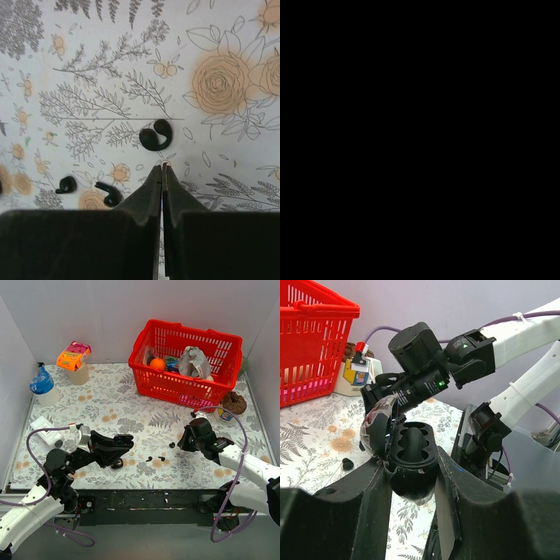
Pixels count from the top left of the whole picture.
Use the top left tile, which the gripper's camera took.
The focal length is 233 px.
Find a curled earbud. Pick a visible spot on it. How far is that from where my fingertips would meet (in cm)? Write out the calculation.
Where the fingertips would meet: pixel (162, 171), depth: about 14.9 cm
Curled earbud: pixel (156, 136), depth: about 18.6 cm
Ahead = object depth - fingertip depth = 18.6 - 14.9 = 3.7 cm
Right of the fingertips: about -0.6 cm
Down from the fingertips: about -2.2 cm
Distance = sqrt(ahead^2 + right^2 + down^2) = sqrt(3.7^2 + (-0.6)^2 + (-2.2)^2) = 4.3 cm
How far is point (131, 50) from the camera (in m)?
0.19
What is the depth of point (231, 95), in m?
0.16
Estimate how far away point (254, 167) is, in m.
0.17
